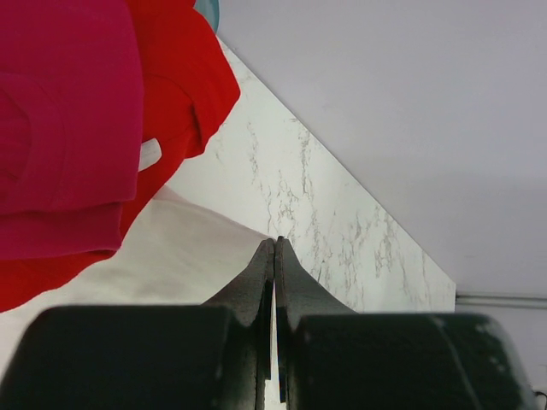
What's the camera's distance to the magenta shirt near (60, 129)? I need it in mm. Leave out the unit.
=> 187
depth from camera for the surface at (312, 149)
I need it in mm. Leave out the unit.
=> 527
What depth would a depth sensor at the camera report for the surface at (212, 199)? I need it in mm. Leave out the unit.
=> 385
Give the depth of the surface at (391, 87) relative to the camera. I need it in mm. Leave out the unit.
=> 418
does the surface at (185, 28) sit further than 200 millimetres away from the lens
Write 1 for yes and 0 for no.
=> 1
